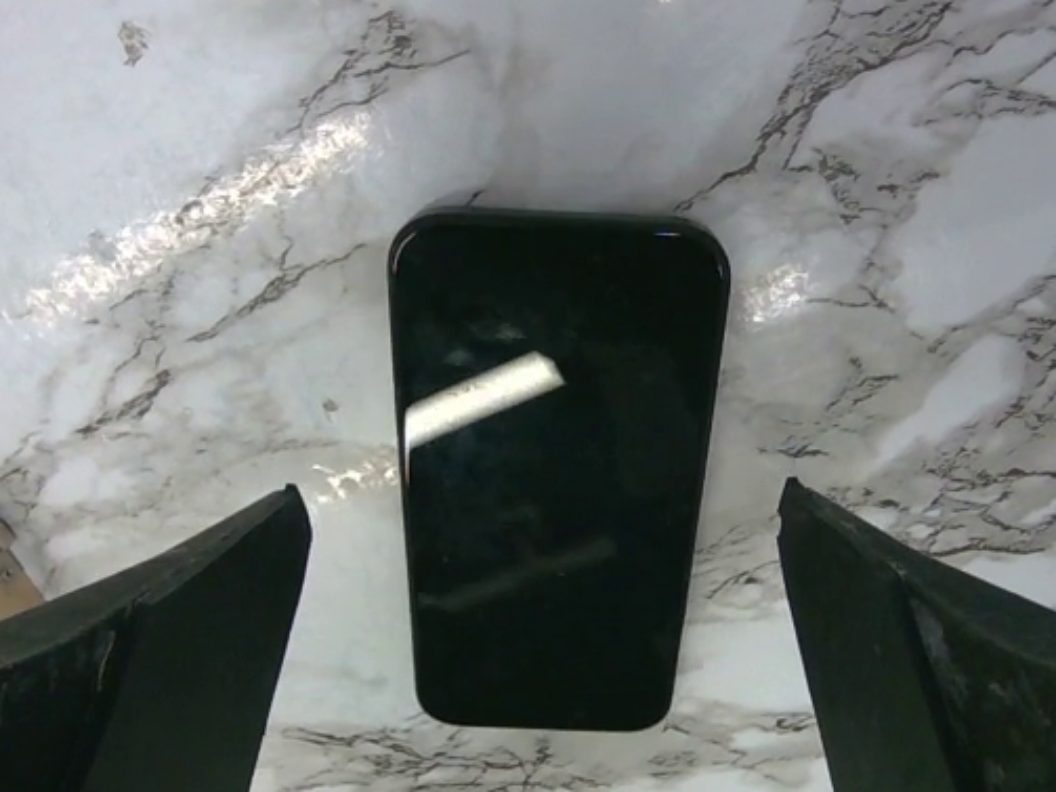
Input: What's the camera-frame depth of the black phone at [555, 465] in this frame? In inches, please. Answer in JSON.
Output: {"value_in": 7.6}
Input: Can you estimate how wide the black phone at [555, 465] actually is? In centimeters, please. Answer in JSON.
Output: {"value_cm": 7.2}
